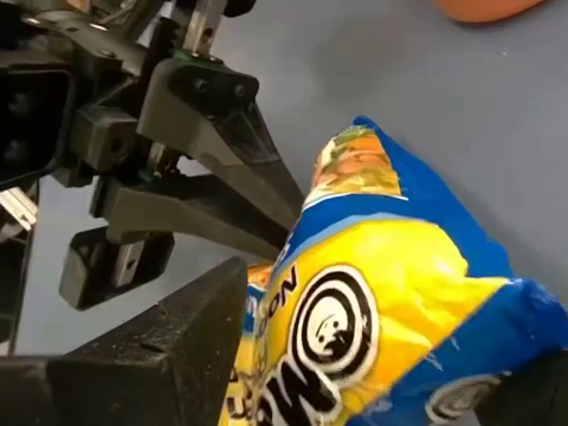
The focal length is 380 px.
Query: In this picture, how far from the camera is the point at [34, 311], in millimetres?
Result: 373 millimetres
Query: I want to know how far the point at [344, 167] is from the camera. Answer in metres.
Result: 0.108 metres
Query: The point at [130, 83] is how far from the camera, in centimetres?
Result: 15.6 centimetres
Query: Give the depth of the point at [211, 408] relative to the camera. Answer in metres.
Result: 0.080 metres
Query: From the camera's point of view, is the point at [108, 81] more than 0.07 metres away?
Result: yes
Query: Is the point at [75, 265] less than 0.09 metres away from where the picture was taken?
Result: no
